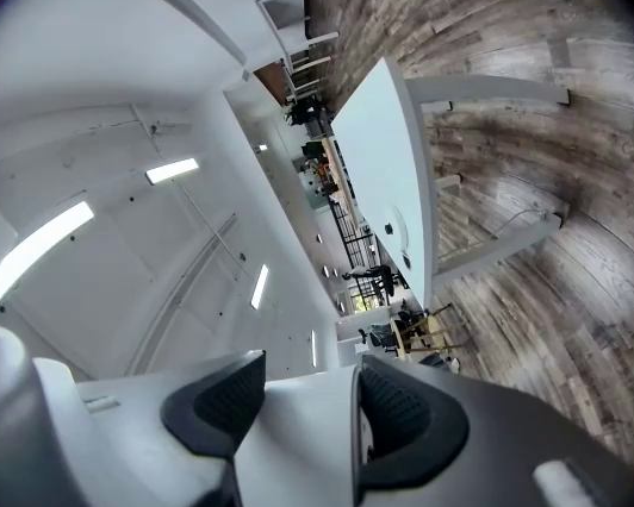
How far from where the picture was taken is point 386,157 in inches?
14.24

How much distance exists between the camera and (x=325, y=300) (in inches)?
239.91

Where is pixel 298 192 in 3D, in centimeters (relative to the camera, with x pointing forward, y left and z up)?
(629.5, 65.0, 219.8)

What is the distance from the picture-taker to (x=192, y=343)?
2085 millimetres

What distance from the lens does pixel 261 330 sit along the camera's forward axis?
3.900m

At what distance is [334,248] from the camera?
6.491 metres

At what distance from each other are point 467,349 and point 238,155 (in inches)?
191.10

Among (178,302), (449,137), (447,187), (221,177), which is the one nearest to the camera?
(449,137)

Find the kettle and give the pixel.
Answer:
[297,431]

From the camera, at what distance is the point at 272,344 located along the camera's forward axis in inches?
161.01

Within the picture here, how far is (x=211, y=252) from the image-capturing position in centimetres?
299.1

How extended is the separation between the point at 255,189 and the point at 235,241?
4.171 ft

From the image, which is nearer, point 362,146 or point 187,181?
point 362,146

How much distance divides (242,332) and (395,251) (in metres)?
3.572

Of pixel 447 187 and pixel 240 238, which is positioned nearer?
pixel 447 187

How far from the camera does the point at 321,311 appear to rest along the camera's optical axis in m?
6.299

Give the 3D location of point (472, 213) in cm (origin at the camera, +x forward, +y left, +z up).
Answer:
(94.5, -98.7, 27.1)

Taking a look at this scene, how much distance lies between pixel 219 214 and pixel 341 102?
333.0 centimetres
